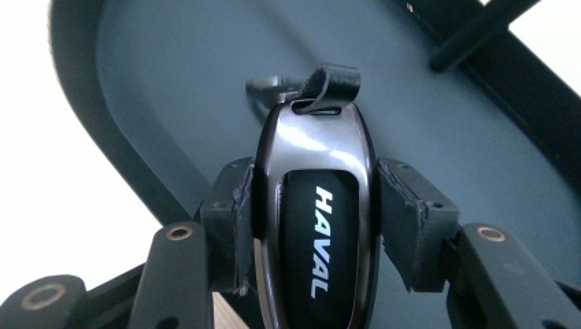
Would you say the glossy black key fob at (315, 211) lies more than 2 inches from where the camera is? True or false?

true

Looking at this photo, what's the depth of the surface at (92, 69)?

5.9 inches

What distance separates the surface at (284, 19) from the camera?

5.9 inches

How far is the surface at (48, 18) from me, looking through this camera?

5.8 inches

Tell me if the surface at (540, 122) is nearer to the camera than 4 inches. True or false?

false

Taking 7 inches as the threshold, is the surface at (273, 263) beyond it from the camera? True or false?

false

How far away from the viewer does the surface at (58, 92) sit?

5.8 inches

